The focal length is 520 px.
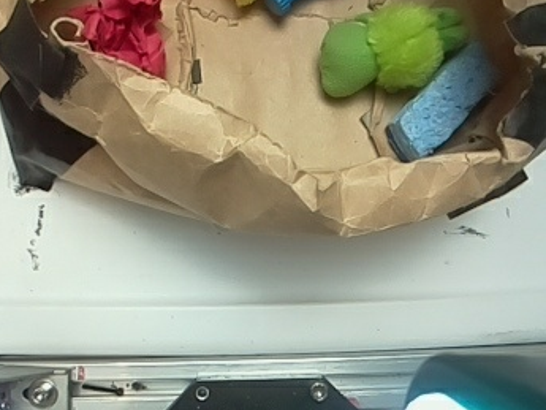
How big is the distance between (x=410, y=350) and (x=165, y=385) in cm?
13.4

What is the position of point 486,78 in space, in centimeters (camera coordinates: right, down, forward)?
(11.0, -6.5, 28.3)

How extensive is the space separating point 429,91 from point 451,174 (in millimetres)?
93

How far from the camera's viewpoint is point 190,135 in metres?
0.18

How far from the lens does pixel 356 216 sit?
0.641 feet

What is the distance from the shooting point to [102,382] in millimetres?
269

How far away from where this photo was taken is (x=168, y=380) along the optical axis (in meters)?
0.27

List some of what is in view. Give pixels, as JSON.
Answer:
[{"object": "white tray", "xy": [235, 276]}, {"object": "paper basin", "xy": [235, 154]}]

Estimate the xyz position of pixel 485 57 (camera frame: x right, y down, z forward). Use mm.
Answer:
(110, -76, 284)

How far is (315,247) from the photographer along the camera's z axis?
0.945ft

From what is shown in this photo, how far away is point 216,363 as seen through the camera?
0.28 meters

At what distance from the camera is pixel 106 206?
275 millimetres

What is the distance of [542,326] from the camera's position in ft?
0.99
